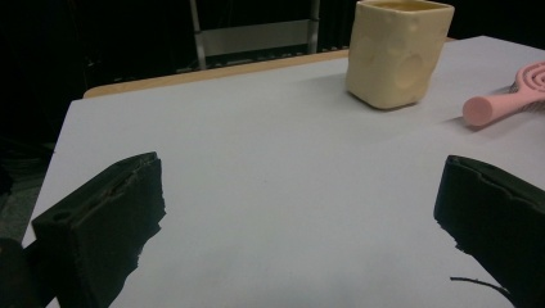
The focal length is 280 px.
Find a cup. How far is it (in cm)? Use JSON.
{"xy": [396, 51], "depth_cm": 29.3}
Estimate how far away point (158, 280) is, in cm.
17.1
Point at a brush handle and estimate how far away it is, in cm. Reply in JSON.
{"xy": [499, 107], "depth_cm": 29.2}
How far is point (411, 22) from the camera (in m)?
0.275
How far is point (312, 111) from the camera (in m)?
0.342
